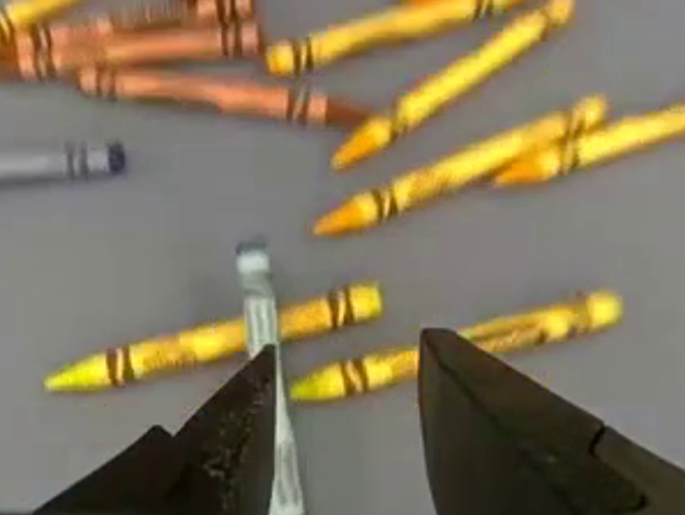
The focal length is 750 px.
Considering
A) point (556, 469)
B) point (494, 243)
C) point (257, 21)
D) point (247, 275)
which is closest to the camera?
point (556, 469)

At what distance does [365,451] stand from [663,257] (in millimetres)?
98

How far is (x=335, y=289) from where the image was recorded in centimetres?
20.8

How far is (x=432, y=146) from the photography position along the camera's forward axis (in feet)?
0.740

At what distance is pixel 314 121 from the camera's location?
226mm

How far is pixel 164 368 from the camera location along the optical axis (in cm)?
19.8

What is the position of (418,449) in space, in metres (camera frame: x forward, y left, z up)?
(0.194, -0.019, -0.048)

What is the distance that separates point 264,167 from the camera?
22.1cm

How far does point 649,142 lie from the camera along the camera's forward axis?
22.5 cm

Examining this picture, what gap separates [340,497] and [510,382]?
0.110 m

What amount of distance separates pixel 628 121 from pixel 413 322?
0.088 meters

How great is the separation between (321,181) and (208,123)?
40mm

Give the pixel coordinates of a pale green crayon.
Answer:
(287, 486)

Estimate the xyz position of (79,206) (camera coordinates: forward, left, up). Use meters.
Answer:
(0.215, 0.078, 0.015)

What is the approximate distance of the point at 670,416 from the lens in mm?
200

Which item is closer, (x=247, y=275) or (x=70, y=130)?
(x=247, y=275)

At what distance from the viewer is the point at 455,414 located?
0.296 ft

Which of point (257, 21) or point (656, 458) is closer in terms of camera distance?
point (656, 458)
